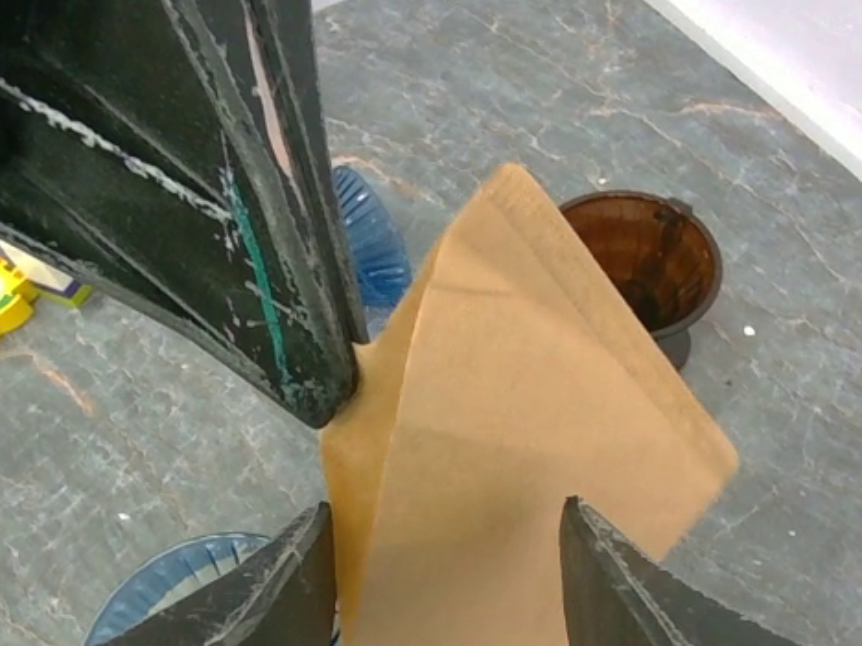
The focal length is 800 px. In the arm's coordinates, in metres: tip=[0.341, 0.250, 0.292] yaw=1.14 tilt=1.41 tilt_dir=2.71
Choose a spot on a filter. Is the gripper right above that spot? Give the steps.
Filter: at (518, 448)
Going straight down, the gripper lands at: (448, 520)
Offset right in the image: about 0.013 m
Offset up in the image: about 0.012 m
Image right, in the arm's axes = (cos(yaw), sin(yaw)) = (cos(1.14), sin(1.14)) = (0.418, 0.909)
Image up, in the arm's axes = (-sin(yaw), cos(yaw)) = (-0.909, 0.418)
Move = offset right * image right + offset up * image up = 0.013 * (0.418, 0.909) + 0.012 * (-0.909, 0.418) = (-0.005, 0.017) m
Target = tip + move = (0.341, 0.250) + (-0.005, 0.017) = (0.336, 0.267) m
Length of the move = sqrt((-0.005)^2 + 0.017^2) = 0.018 m
Lined up (within 0.02 m)? 0.018 < 0.02, so yes
